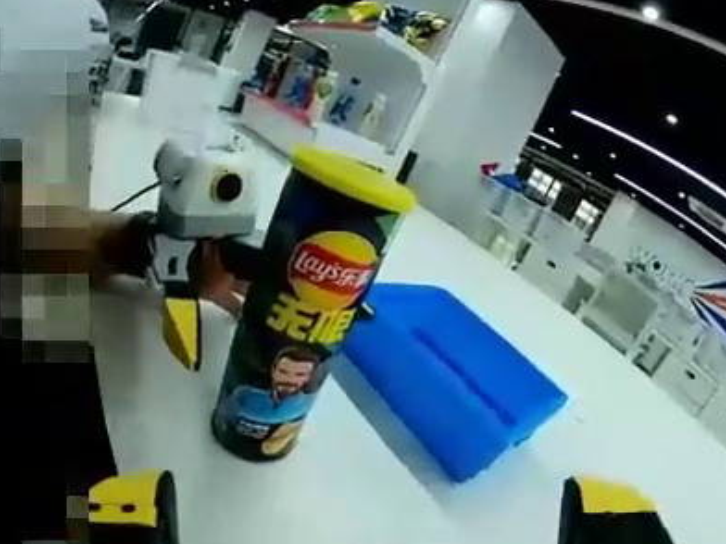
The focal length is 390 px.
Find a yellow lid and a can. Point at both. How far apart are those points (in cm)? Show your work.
Yellow lid: at (343, 174), depth ~ 16.9 cm
Can: at (339, 211), depth ~ 17.2 cm
Difference in the image plane ~ 1.7 cm
Depth difference = 17.2 - 16.9 = 0.3 cm
Total distance = sqrt(difference in the image plane**2 + depth difference**2) = sqrt(1.7**2 + 0.3**2) = 1.7 cm
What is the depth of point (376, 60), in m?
1.315
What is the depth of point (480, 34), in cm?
261.1
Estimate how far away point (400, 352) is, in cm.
36.5
